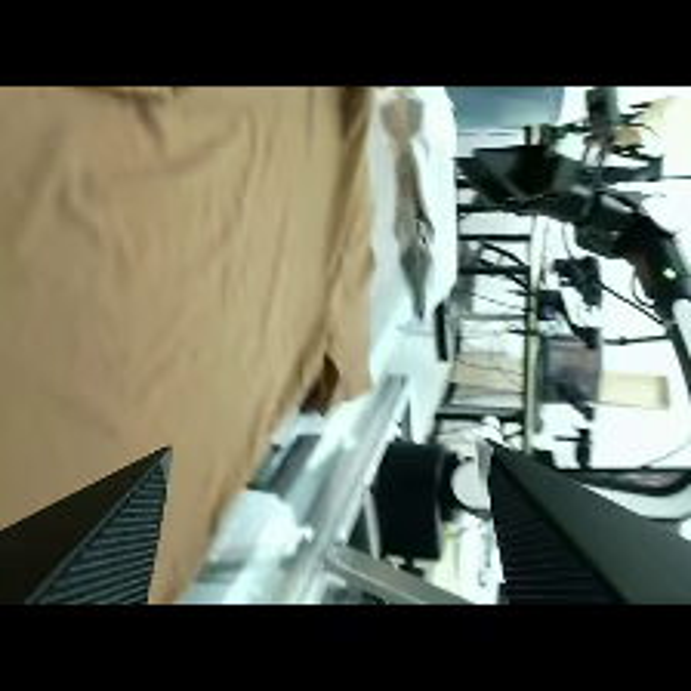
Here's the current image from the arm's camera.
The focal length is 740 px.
From where the picture was taken, the spot at pixel (217, 390) is about 52.1 cm away.
The distance from the camera to the spot at pixel (229, 186) is 50.9 cm.
The picture puts the spot at pixel (57, 245) at a depth of 35.0 cm.
From the spot at pixel (319, 313) to the spot at pixel (340, 223) it is 9.8 cm.
Of the spot at pixel (165, 282) and the spot at pixel (340, 223), the more distant from the viewpoint is the spot at pixel (340, 223).
